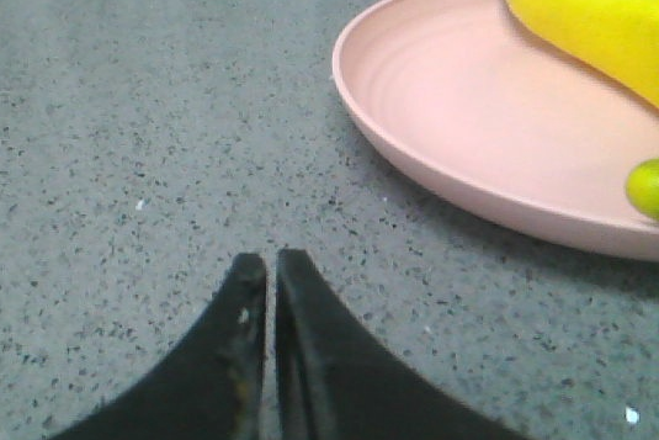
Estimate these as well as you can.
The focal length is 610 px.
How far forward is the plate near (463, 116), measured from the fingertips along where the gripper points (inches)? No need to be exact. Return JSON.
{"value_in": 6}

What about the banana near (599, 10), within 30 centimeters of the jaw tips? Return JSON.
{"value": true}

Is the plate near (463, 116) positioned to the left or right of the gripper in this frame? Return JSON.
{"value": "right"}

